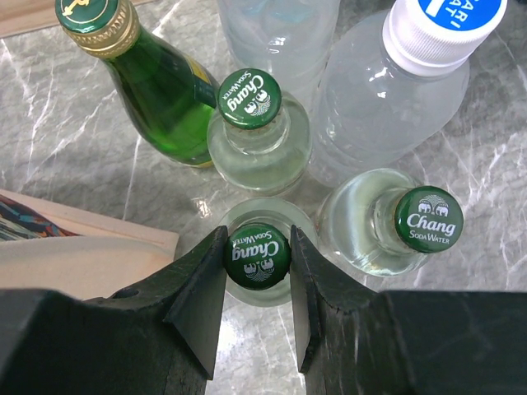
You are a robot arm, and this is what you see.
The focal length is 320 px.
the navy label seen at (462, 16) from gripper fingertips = 10.9 centimeters.
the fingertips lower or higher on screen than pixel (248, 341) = Higher.
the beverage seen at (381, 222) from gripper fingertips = 5.5 centimeters.
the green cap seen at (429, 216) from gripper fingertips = 7.2 centimeters.
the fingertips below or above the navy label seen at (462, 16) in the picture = Below.
